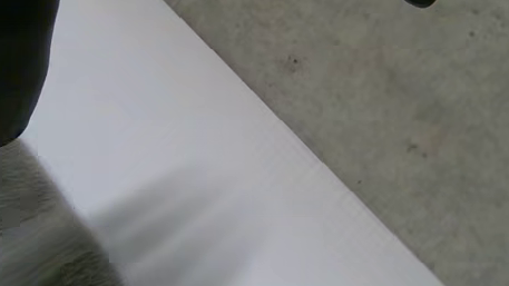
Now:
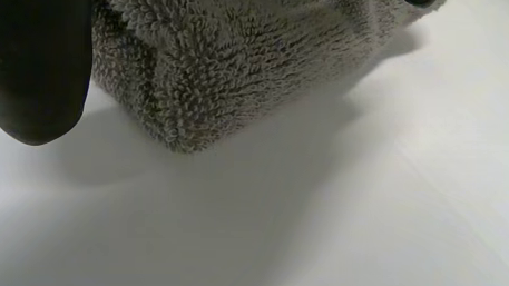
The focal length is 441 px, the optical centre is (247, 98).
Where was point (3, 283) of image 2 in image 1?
out of view
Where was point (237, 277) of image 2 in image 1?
out of view
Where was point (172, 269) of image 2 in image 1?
out of view
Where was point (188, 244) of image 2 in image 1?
out of view
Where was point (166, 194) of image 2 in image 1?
out of view
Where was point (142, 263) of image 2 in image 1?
out of view
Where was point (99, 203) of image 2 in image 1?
out of view
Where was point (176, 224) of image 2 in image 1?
out of view
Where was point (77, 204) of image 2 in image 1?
out of view
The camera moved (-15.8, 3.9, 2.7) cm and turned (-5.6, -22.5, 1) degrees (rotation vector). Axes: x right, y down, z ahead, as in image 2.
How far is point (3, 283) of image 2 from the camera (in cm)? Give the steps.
In image 1: out of view, so can't triangulate
Depth ≈ 18.4 cm
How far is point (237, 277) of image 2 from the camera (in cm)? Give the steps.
In image 1: out of view, so can't triangulate
Depth ≈ 21.4 cm
